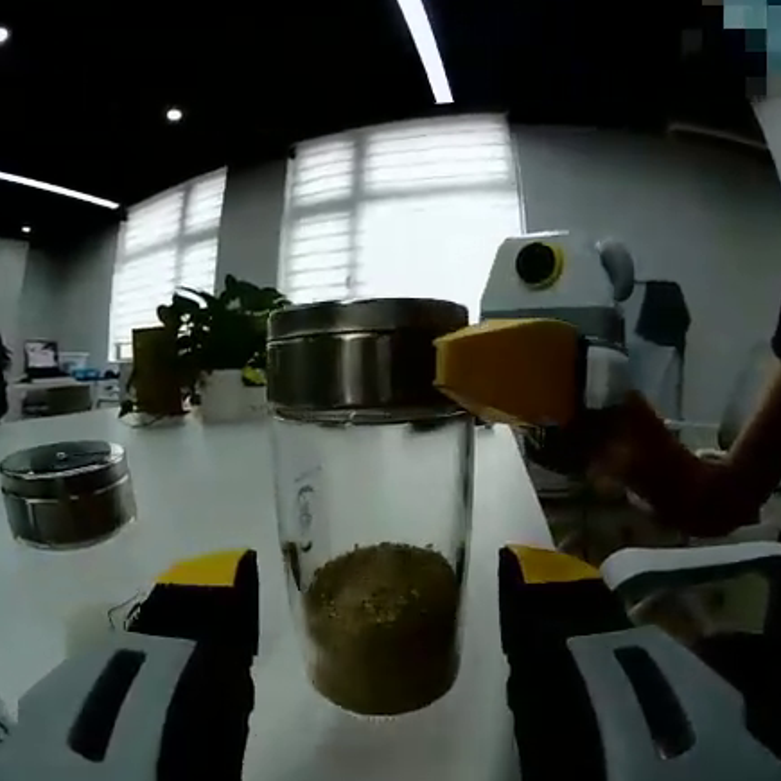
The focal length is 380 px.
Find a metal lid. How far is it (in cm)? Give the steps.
Position in the image: (340, 358)
Opposite edges: (368, 300), (368, 412)
Apparent span = 412 - 300 = 112 px
Real span ≈ 2.2 cm
Depth = focal length * real span / apparent span = 380 * 2.2 / 112 = 7.5 cm
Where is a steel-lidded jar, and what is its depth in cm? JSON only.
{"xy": [372, 444], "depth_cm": 7.5}
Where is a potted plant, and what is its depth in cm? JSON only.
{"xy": [216, 331], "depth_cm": 84.2}
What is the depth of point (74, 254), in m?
3.518
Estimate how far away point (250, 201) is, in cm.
265.5
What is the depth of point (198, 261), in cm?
290.3
